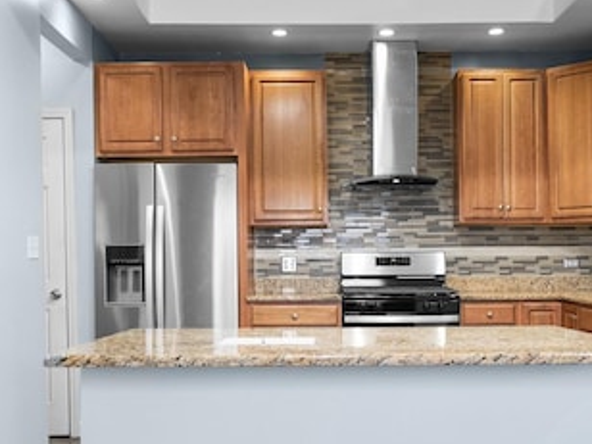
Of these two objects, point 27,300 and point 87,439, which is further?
point 27,300

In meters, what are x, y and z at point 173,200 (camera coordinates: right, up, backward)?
(-0.75, 0.12, -4.59)

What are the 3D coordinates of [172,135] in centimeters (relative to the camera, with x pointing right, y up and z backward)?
(-79, 54, -476)

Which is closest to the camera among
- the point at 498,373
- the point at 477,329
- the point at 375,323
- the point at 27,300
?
the point at 498,373

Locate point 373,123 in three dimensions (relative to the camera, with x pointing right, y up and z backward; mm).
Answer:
(520, 642, -4881)

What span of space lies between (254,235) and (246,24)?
4.75 feet

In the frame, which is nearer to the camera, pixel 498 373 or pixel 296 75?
pixel 498 373

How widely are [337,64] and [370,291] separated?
5.33ft

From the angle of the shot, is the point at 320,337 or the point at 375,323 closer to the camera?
the point at 320,337

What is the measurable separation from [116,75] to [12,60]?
133cm

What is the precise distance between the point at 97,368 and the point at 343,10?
3.12 meters

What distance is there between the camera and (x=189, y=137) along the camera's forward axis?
476 cm

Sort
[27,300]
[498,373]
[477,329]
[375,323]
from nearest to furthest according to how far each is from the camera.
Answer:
[498,373] → [477,329] → [27,300] → [375,323]

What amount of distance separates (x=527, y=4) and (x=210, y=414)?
3449 millimetres

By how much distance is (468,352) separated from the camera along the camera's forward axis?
190 cm

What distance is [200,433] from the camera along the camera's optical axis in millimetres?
2070

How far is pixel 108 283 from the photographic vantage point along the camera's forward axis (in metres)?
4.58

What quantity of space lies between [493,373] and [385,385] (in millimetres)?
311

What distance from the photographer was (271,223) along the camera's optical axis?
4.94 meters

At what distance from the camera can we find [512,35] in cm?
477

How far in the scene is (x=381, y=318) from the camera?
4.53 meters

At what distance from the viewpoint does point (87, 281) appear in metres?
4.61

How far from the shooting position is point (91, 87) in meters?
4.74
